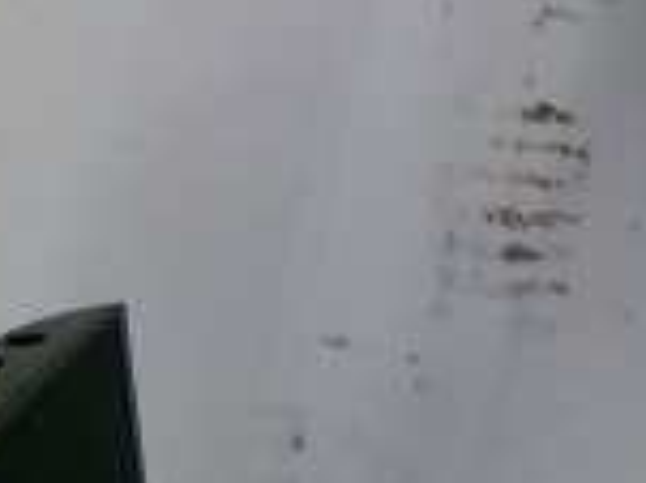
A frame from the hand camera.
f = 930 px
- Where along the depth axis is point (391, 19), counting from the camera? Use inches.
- Its depth is about 12 in.
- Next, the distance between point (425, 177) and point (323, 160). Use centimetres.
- That's roughly 3 cm.
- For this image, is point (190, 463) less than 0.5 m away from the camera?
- Yes.
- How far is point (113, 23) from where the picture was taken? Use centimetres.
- That's 31 cm.
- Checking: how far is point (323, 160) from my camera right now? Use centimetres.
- 29 cm or so.
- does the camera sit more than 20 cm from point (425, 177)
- Yes.
